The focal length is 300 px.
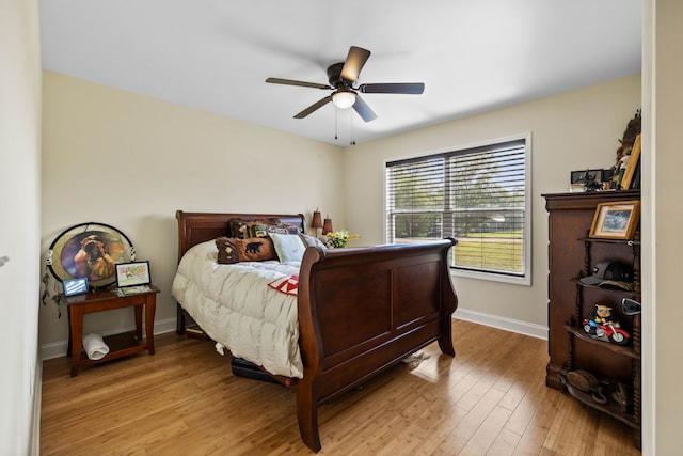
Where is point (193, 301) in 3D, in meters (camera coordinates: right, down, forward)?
(-1.34, 0.67, 2.71)

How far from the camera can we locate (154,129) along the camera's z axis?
317 centimetres

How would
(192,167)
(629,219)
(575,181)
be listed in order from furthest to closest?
(192,167)
(575,181)
(629,219)

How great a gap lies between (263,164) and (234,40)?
2026 millimetres

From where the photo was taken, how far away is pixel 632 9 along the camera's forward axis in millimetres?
1797

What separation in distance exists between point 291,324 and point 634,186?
2.27 m

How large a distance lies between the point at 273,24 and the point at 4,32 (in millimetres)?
1521

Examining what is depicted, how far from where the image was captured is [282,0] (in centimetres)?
178

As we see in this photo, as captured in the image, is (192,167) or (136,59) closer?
(136,59)

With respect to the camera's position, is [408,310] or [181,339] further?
[181,339]

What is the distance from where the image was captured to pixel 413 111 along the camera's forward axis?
11.4 feet

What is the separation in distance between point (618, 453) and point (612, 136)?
2.52m

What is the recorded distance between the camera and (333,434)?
1.73m

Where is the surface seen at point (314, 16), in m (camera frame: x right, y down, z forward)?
(-0.17, -1.35, 1.91)

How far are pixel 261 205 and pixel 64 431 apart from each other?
112 inches

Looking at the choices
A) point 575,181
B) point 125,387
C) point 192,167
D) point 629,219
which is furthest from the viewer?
point 192,167

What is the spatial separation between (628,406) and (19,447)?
2.86m

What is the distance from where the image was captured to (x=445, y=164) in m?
3.93

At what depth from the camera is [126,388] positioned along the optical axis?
2.20m

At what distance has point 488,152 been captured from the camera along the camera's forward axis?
140 inches

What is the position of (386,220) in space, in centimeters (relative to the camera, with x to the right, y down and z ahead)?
(70, -11, 461)

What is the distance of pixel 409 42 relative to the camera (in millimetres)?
2160
